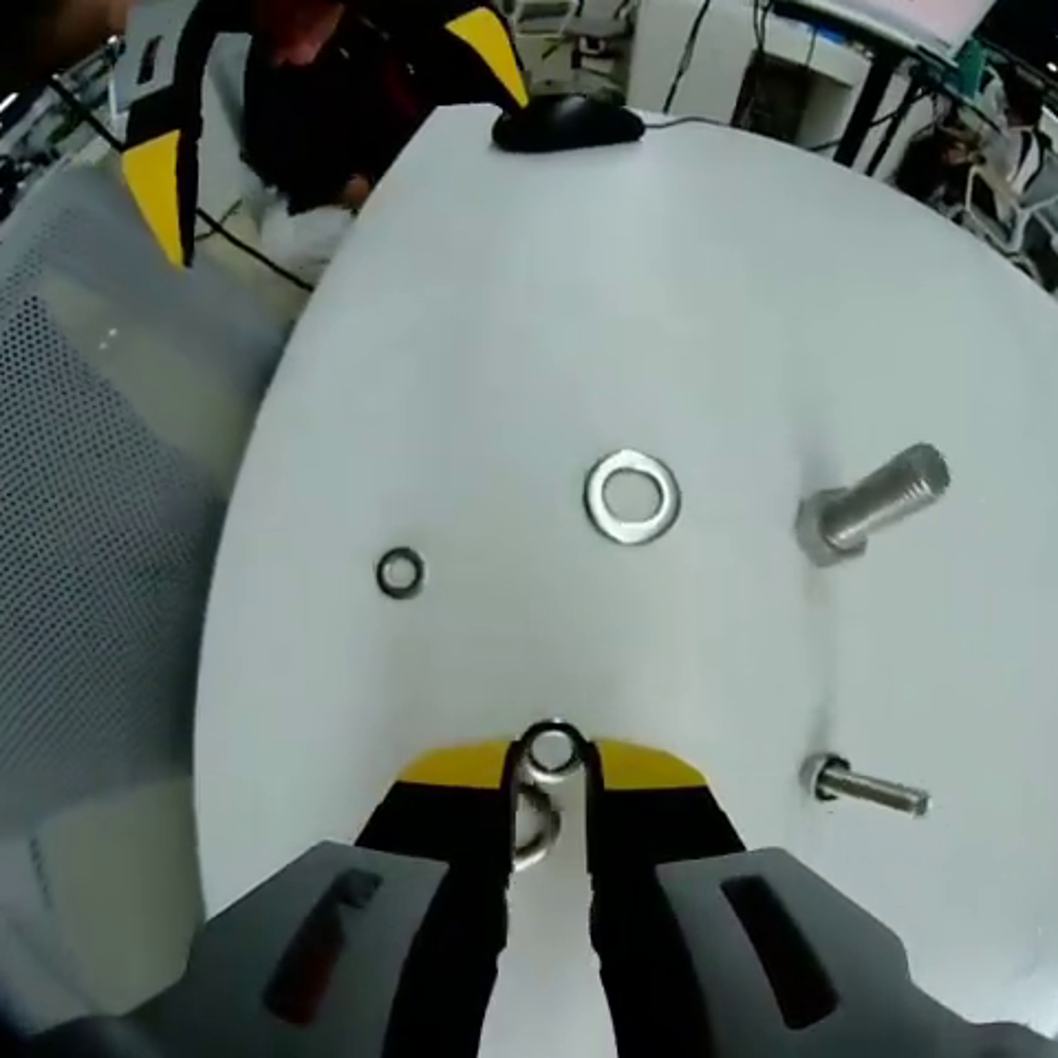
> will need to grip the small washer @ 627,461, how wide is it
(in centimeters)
3.5 centimeters
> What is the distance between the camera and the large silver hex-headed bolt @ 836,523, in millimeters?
140 millimeters
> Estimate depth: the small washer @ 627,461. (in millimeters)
168 millimeters
